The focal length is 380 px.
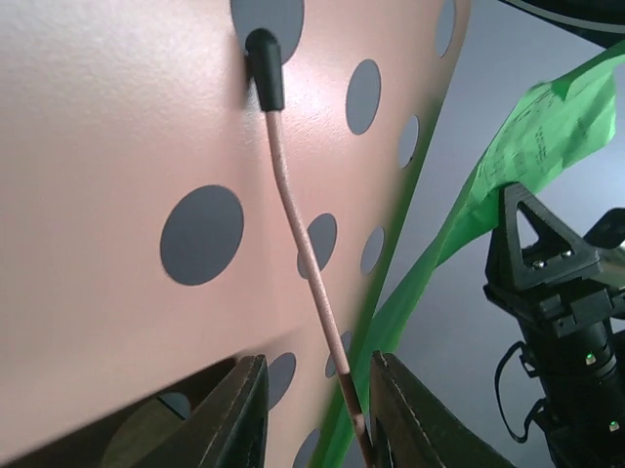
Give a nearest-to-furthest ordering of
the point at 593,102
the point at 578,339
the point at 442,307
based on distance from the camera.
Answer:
the point at 593,102 < the point at 578,339 < the point at 442,307

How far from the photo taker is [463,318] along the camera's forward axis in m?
0.715

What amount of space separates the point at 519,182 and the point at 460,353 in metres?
0.529

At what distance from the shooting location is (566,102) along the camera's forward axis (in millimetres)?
246

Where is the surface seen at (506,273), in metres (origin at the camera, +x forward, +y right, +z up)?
(0.283, 0.141, -0.027)

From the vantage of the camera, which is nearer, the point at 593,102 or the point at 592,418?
the point at 593,102

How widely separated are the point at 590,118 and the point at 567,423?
0.233 metres

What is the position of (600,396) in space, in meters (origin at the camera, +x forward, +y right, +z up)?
(0.280, 0.210, -0.118)

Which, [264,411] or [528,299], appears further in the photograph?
[528,299]

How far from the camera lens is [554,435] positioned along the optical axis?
12.21 inches

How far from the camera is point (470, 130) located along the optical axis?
65.3 centimetres

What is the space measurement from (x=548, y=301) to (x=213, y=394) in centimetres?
26.2

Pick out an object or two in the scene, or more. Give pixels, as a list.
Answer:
- thin pink retaining wire (298, 214)

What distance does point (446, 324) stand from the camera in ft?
2.374

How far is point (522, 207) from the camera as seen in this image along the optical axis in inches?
11.37

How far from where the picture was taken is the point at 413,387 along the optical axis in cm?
7.1

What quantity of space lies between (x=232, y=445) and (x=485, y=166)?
275 mm

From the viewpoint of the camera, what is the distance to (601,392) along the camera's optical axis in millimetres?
280
